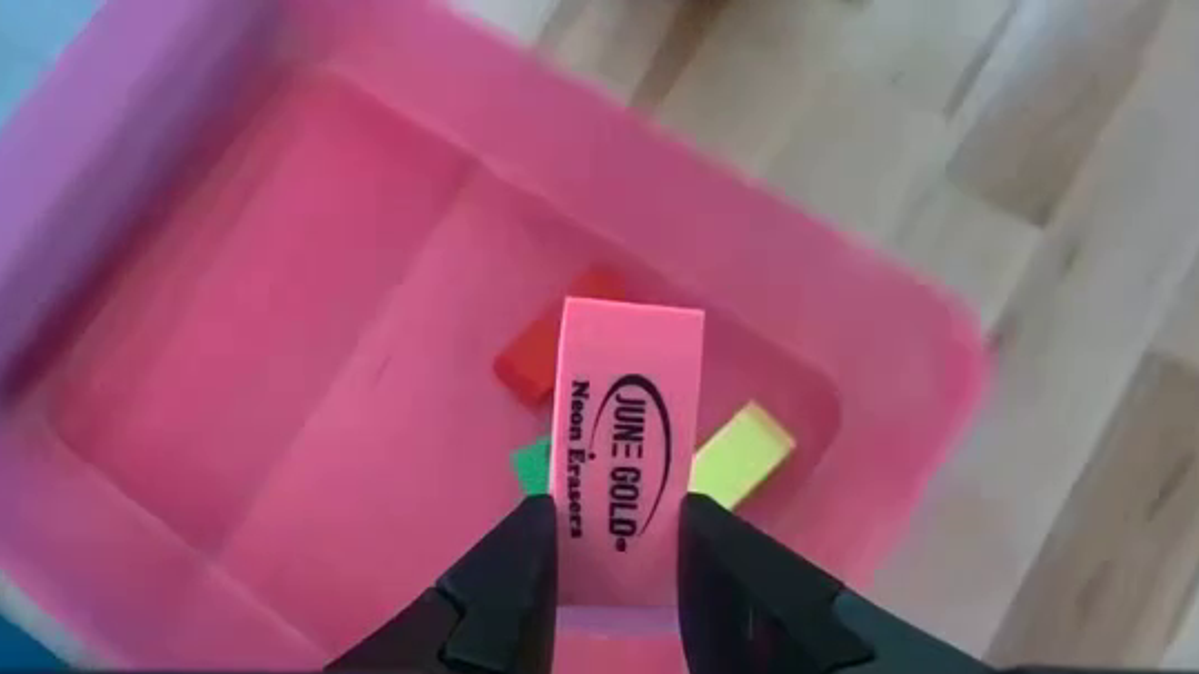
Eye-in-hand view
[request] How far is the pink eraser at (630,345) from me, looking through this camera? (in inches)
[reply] Approximately 4.1 in.
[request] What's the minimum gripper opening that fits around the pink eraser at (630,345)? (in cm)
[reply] Approximately 2.0 cm.
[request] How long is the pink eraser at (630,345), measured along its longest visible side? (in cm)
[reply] Approximately 4.3 cm.
